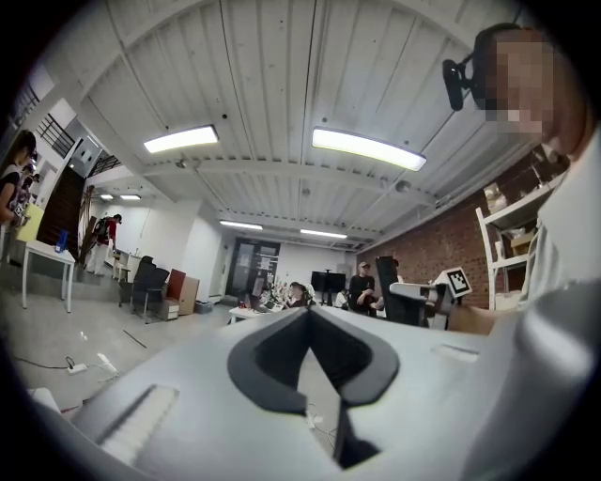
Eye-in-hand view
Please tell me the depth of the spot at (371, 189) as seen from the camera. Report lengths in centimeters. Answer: 195.1 cm or so.
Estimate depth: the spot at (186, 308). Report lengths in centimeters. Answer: It's roughly 251.2 cm from the lens.
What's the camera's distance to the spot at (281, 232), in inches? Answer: I'd estimate 161.8 in.
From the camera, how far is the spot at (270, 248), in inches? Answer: 175.3 in.
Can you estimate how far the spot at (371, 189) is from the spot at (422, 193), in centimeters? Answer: ~106.9 cm
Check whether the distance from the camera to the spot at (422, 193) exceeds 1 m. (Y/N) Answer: Y
